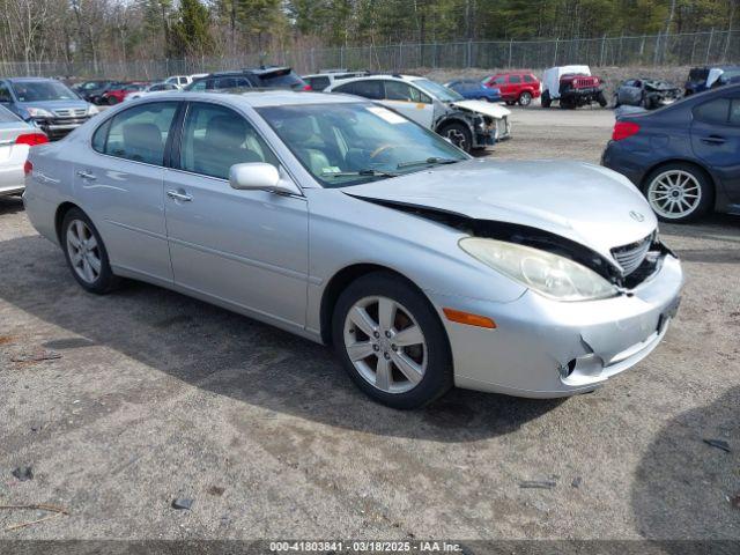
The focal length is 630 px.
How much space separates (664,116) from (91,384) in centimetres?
646

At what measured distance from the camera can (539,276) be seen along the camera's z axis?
113 inches

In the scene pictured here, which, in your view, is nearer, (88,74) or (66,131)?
(66,131)

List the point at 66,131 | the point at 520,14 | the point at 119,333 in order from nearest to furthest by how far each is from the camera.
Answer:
the point at 119,333, the point at 66,131, the point at 520,14

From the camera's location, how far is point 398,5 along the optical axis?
6494 centimetres

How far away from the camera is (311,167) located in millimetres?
3658

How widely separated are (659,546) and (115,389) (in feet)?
9.56

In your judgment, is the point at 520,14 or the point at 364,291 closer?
the point at 364,291

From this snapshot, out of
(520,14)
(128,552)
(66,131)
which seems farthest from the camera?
(520,14)

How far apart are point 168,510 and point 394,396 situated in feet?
4.07

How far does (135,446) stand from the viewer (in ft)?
10.2

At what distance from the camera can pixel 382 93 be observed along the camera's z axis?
1380cm

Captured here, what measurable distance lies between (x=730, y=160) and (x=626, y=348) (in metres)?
4.59

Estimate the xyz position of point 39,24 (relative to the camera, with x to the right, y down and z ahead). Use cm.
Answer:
(-3370, -2579, 6412)

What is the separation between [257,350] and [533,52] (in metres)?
47.0

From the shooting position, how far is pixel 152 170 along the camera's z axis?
14.4 ft

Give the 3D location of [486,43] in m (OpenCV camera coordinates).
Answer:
(8.79, -17.70, 47.50)

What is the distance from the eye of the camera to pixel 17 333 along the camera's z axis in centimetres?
452

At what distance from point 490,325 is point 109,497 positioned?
1.84 metres

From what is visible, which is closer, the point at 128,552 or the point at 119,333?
the point at 128,552

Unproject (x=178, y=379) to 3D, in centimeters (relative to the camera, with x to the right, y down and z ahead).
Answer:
(-114, 61, 376)

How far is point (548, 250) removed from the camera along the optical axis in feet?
9.91

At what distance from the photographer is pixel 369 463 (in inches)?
115
